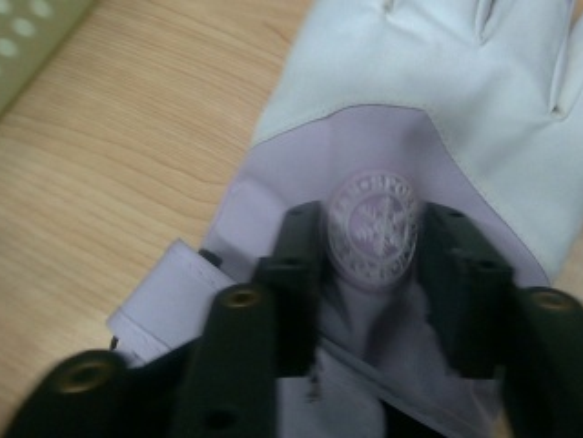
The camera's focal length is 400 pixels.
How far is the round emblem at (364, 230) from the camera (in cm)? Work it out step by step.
Real span: about 2.0 cm
Edges: (328, 230), (416, 230)
Span in pixels = 416 - 328 = 88 px
Depth = focal length * real span / span in pixels = 400 * 2.0 / 88 = 9.1 cm
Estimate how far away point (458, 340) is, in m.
0.07
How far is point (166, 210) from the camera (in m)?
0.19
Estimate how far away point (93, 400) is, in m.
0.05
